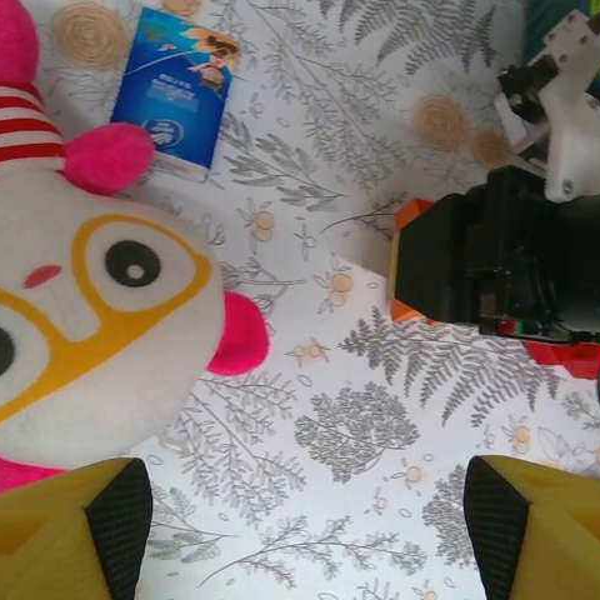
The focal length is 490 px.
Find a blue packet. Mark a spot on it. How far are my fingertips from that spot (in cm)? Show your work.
Where the fingertips would meet: pixel (307, 479), depth ≈ 9.4 cm
Blue packet: pixel (181, 63), depth ≈ 24.6 cm
Forward = object depth - fingertip depth = 24.6 - 9.4 = 15.2 cm
Right of the fingertips ≈ -6.1 cm
Down from the fingertips ≈ -15.5 cm
Distance = √(forward² + right² + down²) = √(15.2² + (-6.1)² + (-15.5)²) = 22.5 cm
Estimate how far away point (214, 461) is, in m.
0.258
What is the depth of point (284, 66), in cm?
29.3
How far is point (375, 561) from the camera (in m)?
0.277
